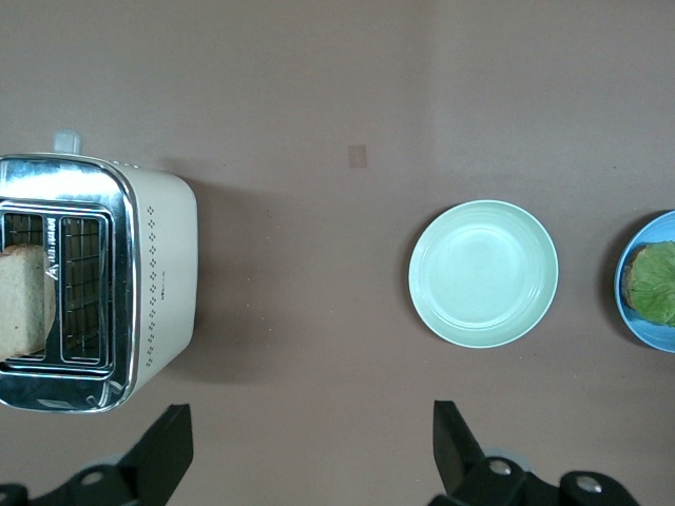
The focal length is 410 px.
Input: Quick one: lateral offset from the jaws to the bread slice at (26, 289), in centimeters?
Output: 28 centimeters to the left
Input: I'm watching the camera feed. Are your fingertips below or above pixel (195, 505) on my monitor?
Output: above
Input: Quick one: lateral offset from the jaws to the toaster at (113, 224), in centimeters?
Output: 20 centimeters to the left
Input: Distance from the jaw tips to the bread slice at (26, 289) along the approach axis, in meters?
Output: 0.21 meters
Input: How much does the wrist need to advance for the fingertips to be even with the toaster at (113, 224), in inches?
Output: 8 inches
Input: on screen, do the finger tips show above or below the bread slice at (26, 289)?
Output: below
